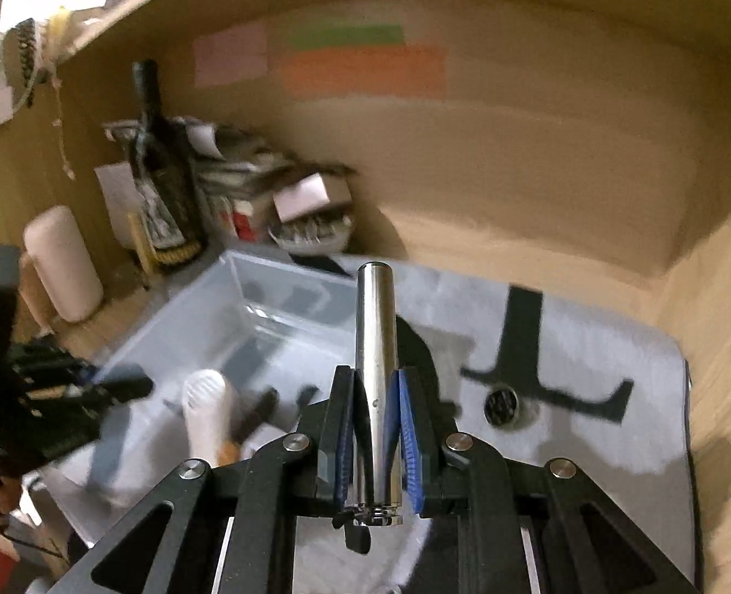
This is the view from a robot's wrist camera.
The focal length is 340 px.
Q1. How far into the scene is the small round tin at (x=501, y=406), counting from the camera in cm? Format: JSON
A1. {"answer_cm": 23.5}

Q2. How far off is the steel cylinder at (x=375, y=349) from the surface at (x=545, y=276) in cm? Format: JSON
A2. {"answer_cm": 36.1}

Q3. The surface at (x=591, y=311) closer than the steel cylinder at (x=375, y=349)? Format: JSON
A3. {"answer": false}

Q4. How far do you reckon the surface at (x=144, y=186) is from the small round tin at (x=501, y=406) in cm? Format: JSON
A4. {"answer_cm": 41.1}

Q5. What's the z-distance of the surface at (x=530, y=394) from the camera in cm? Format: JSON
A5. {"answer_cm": 25.8}

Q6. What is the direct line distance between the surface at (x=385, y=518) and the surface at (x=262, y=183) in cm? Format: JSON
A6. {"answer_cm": 37.9}

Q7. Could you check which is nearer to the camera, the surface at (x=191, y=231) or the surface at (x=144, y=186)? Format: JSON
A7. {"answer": "surface at (x=144, y=186)"}

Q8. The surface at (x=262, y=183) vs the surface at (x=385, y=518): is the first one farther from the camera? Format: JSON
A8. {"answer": true}

